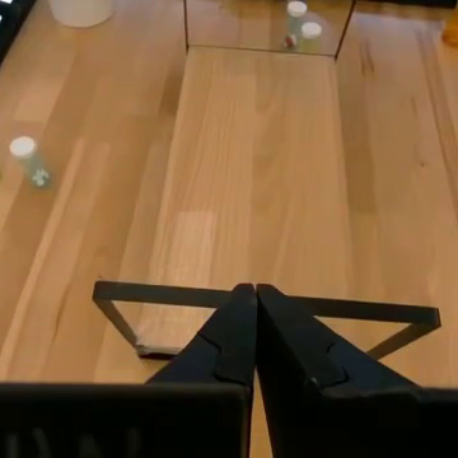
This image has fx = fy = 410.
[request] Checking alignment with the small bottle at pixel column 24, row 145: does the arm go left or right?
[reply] left
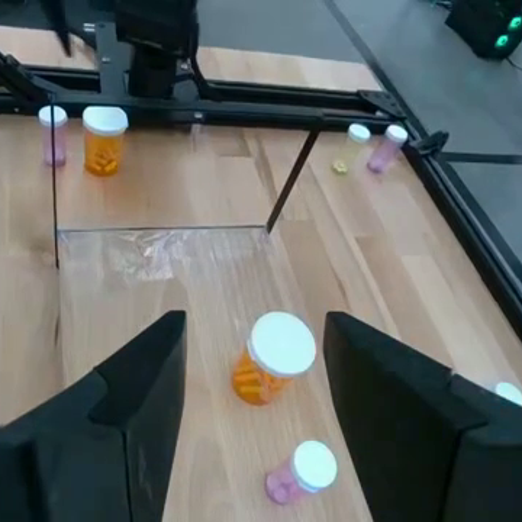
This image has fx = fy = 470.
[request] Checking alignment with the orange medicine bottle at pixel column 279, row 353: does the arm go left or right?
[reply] right
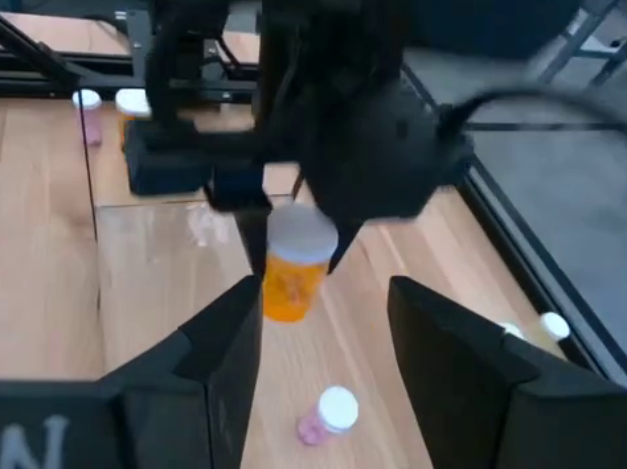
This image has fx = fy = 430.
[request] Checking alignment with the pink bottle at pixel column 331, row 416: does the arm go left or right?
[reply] right
